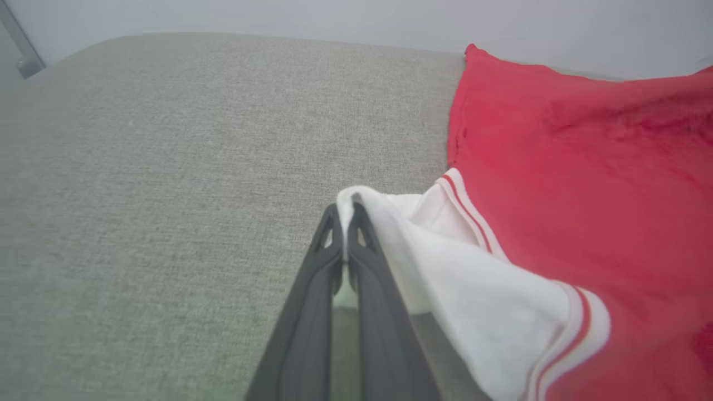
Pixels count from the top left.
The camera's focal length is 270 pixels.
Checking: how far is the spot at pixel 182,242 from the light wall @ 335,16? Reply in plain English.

Around 50.9 cm, point to point.

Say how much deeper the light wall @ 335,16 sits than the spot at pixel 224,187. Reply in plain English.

34.0 cm.

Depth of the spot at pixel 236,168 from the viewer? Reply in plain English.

Roughly 17.5 cm from the viewpoint.

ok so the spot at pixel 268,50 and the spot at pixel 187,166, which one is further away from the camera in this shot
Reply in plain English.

Farther: the spot at pixel 268,50

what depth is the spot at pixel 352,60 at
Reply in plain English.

Maybe 31.0 cm.

